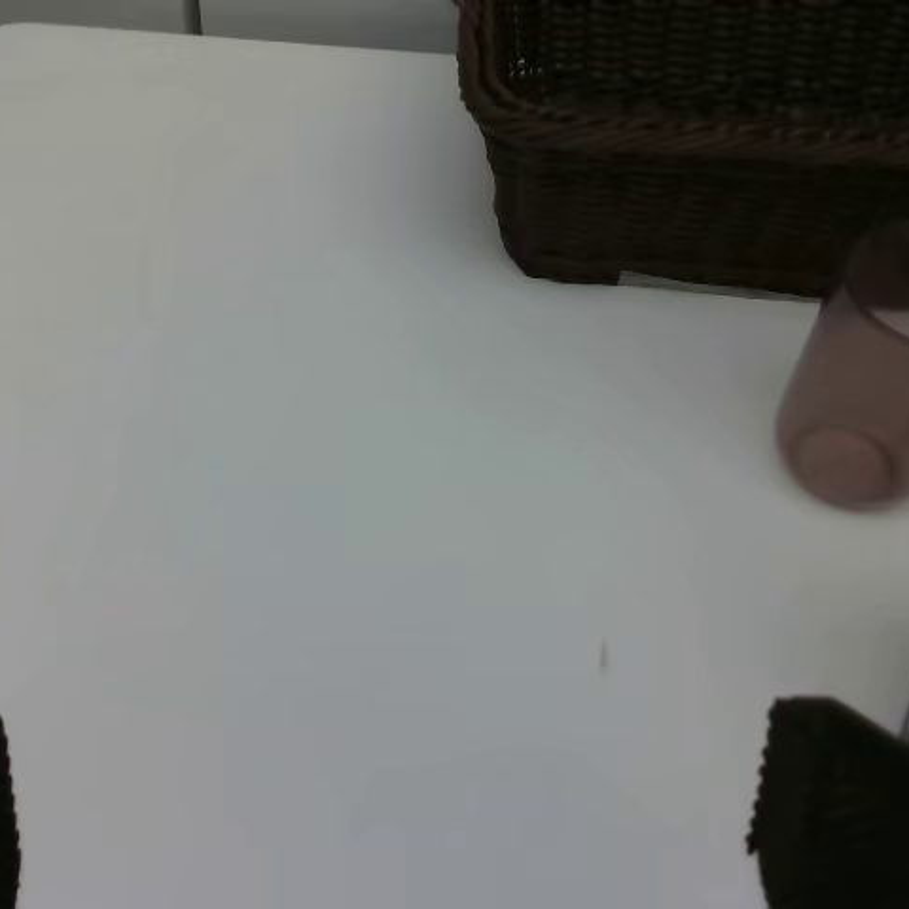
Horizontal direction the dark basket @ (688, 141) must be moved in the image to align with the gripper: left.
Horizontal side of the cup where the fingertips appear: left
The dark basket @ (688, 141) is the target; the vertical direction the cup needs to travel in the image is up.
